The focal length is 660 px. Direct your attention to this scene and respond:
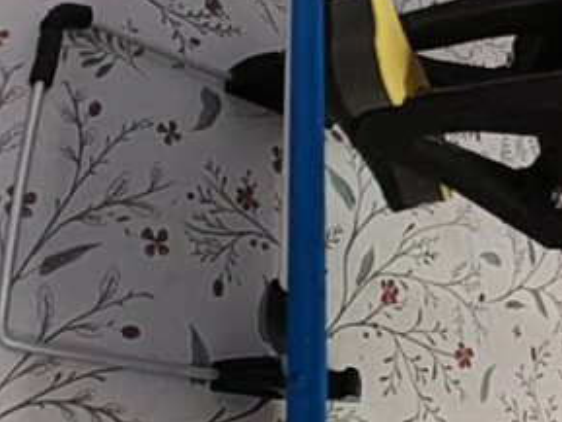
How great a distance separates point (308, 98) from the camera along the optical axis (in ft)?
0.351

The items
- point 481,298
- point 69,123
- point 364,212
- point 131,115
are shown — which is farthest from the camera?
point 481,298

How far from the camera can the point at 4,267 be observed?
0.779 ft

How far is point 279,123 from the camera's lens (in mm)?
353

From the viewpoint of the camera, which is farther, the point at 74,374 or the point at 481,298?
the point at 481,298

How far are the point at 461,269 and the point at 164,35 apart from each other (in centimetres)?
23.8

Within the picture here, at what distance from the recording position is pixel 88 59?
28.8 centimetres

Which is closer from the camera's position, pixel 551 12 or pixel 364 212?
pixel 551 12

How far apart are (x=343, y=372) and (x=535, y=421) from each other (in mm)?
202

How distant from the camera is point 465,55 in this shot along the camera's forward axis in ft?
1.682

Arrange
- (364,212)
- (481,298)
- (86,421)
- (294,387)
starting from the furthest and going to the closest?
(481,298) > (364,212) > (86,421) > (294,387)

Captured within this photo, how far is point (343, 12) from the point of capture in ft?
0.556

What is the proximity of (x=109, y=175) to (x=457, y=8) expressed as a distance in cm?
16.4

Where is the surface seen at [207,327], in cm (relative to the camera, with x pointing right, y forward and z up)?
(-3.2, 28.7, -5.1)

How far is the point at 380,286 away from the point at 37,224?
0.632ft

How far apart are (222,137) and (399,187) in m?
0.146

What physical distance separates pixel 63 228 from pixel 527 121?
7.15 inches

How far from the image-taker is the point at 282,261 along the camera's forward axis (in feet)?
1.066

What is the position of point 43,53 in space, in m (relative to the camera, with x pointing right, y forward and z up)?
(-0.103, 0.270, 0.068)

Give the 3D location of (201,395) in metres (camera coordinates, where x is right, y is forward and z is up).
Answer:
(-0.034, 0.274, -0.079)

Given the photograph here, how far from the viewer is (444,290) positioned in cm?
40.1

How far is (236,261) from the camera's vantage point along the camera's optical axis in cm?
30.8

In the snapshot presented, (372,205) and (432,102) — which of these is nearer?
(432,102)
